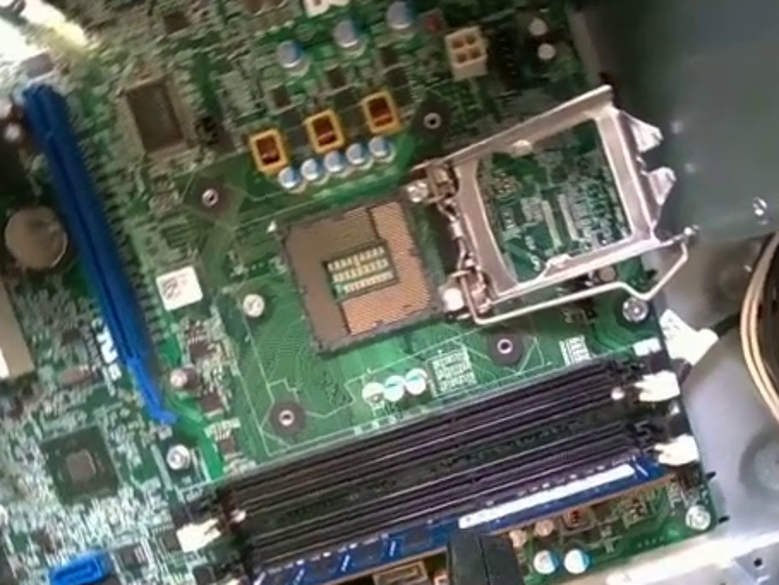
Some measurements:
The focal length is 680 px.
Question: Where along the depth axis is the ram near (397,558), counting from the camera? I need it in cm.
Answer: about 19.4 cm

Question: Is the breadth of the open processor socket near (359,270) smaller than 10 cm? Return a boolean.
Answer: true

